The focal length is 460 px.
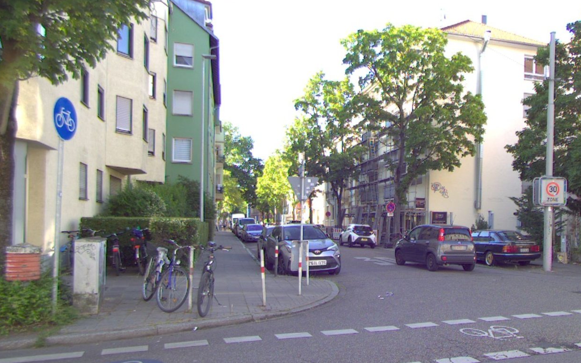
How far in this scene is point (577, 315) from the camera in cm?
685

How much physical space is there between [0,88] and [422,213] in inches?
1102

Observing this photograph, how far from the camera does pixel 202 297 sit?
8351 mm

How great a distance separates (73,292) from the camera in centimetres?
728

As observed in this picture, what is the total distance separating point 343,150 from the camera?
134 feet

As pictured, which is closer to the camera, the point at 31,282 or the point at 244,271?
the point at 31,282

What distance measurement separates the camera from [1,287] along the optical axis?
6.59 metres

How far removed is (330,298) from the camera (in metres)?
9.10

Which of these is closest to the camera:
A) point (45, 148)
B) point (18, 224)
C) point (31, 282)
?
point (31, 282)

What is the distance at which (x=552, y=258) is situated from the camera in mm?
17928

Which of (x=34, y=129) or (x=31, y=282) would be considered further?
(x=34, y=129)

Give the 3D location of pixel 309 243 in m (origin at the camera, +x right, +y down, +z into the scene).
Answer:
(0.59, 1.73, 13.51)

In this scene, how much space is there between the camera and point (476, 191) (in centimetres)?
3186

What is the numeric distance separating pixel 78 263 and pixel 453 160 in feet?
85.3

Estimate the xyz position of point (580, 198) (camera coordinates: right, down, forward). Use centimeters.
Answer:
(1675, 84, 2487)

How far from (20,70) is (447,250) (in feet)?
37.9

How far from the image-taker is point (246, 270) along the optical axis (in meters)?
13.5

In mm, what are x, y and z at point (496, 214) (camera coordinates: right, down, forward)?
(15176, 2275, 32420)

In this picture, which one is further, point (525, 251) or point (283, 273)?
point (525, 251)

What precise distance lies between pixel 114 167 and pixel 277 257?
8.65 m

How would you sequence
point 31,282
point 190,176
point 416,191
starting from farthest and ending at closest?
point 416,191 → point 190,176 → point 31,282

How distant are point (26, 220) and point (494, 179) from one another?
2966 centimetres

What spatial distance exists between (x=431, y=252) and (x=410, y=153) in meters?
14.7
